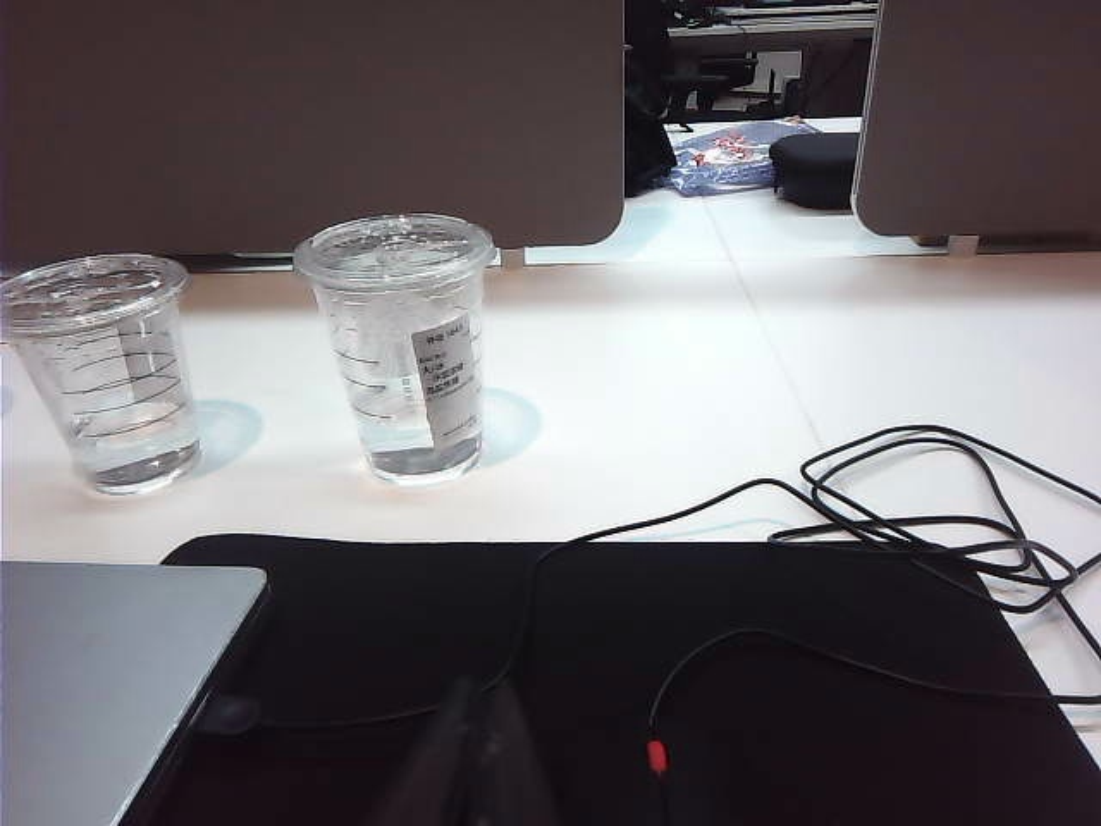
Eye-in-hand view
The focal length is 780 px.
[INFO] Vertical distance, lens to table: 23.7cm.
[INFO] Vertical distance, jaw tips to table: 15.8cm.
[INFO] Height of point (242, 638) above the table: 2.1cm.
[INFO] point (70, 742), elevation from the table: 2.6cm.
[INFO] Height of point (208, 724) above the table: 2.0cm.
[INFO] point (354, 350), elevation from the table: 8.1cm.
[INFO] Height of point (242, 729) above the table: 2.0cm.
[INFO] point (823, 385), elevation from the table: 0.0cm.
